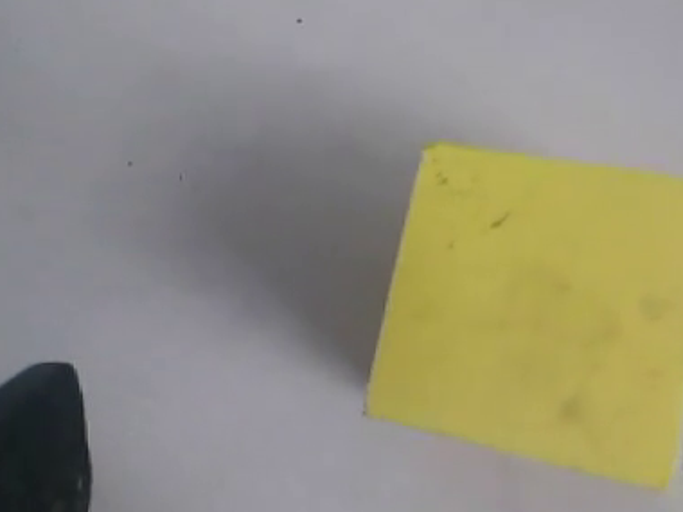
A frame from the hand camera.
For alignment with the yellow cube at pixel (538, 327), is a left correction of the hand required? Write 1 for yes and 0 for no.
0
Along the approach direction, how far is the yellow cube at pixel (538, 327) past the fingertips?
Approx. 5.6 centimeters.
